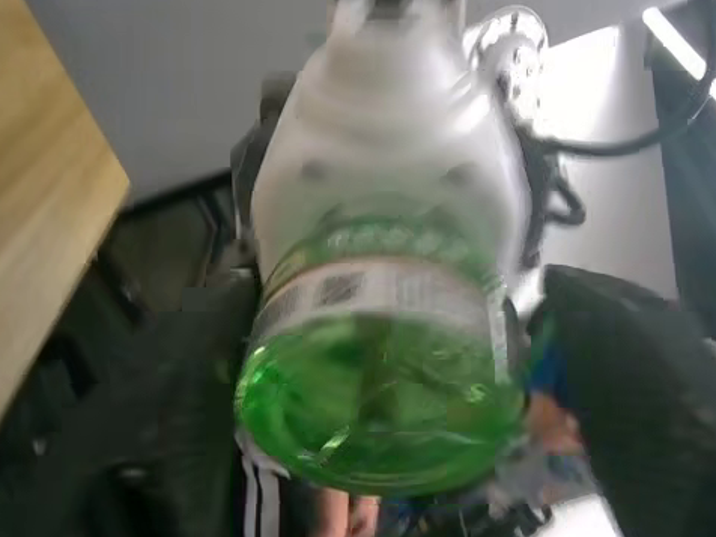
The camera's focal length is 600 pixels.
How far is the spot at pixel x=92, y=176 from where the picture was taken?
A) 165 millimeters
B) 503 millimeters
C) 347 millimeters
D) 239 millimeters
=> B
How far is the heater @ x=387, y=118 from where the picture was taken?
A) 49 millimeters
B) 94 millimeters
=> B
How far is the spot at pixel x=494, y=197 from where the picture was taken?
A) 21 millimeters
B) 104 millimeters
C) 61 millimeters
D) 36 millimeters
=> B
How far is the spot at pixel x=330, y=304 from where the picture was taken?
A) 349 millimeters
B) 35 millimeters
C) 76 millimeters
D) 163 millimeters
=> C
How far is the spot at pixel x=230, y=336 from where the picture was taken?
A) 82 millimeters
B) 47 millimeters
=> A
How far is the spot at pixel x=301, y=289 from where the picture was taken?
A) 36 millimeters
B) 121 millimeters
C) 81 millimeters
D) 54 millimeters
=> C
